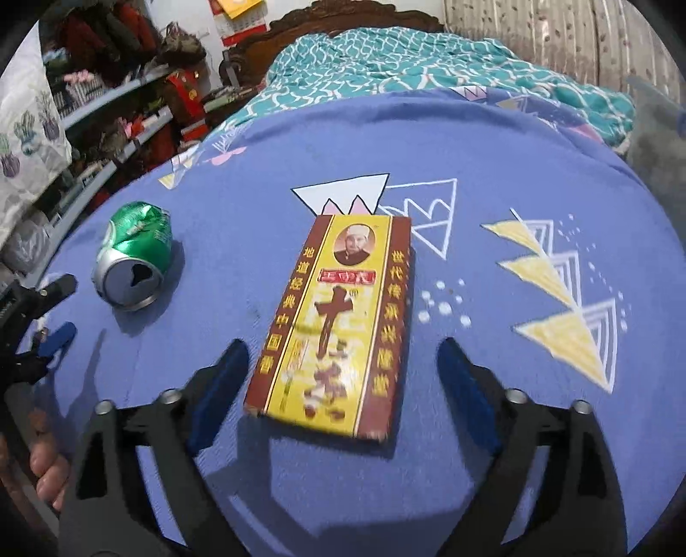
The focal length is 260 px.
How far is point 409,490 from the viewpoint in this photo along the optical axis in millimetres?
81

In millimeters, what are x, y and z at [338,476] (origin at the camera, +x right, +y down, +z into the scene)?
(-2, 87, 90)

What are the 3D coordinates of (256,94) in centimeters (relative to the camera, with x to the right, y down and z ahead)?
(-58.5, -122.3, 140.7)

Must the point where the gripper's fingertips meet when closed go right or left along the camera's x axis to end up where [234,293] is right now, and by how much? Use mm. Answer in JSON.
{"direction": "left", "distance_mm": 73}

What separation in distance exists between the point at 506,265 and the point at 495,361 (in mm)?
66

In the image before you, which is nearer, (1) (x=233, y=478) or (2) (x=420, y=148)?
(1) (x=233, y=478)

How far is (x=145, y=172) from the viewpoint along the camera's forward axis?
1.19 meters

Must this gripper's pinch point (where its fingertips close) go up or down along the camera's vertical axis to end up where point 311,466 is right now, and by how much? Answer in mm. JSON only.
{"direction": "down", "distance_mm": 49}

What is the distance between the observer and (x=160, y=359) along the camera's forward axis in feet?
0.45

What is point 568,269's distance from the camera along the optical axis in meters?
0.13

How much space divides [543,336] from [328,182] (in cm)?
21.5

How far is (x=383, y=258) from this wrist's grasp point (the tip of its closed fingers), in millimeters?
49

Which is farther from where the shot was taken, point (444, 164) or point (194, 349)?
point (444, 164)

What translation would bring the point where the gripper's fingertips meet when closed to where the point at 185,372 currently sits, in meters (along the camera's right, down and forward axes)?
(-0.096, 0.023, 0.002)

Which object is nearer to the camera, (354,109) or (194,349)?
(194,349)

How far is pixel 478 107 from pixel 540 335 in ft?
1.19

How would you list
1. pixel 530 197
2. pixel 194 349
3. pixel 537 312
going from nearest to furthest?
pixel 537 312 < pixel 194 349 < pixel 530 197

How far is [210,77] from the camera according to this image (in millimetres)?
1527

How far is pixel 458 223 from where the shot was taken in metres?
0.17

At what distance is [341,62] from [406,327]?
4.962ft

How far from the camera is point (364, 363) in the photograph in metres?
0.10

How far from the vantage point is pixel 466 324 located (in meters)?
0.13

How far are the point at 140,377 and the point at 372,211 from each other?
21.0 cm

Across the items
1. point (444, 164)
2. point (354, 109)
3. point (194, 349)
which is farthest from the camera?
point (354, 109)

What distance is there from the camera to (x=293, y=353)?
0.11m

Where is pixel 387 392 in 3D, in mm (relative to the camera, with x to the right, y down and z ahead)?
(17, 44, 91)

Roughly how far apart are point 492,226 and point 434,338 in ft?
0.33
